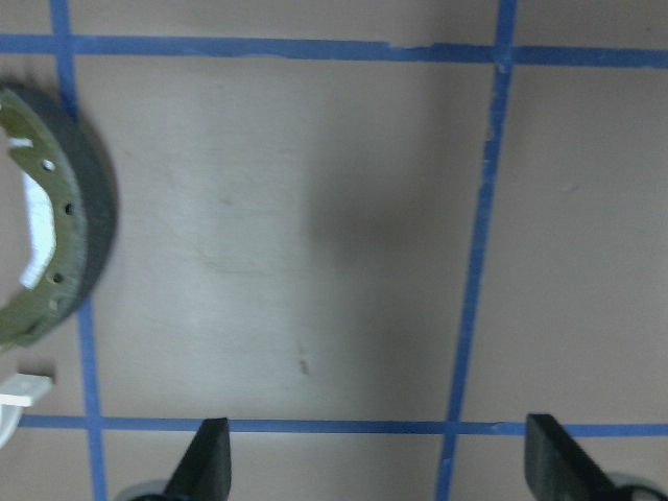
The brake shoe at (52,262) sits 0.28m from the camera.
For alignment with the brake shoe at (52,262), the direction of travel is left.
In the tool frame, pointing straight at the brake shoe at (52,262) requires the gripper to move up.
